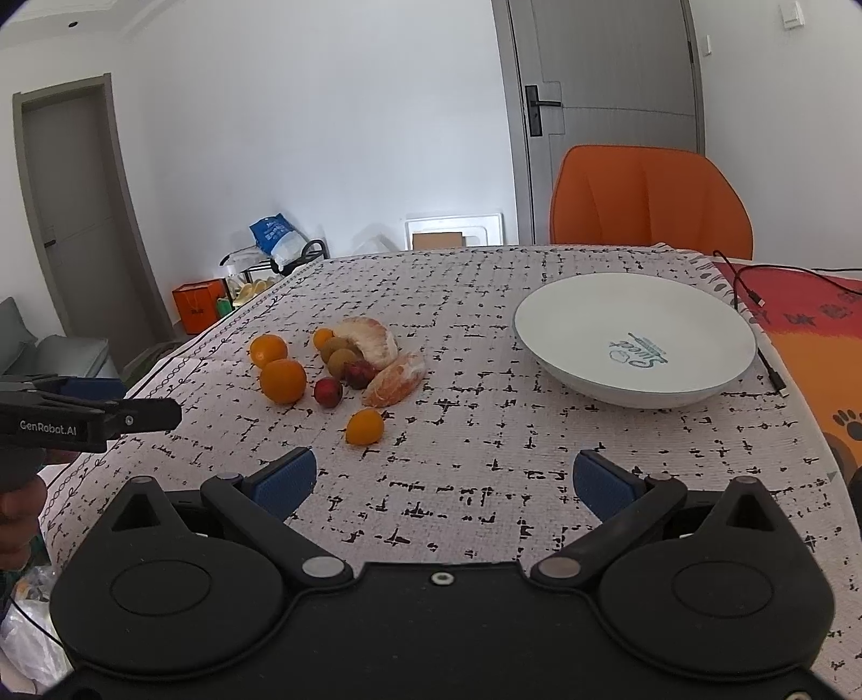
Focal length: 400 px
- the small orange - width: 27 mm.
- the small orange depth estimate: 265 mm.
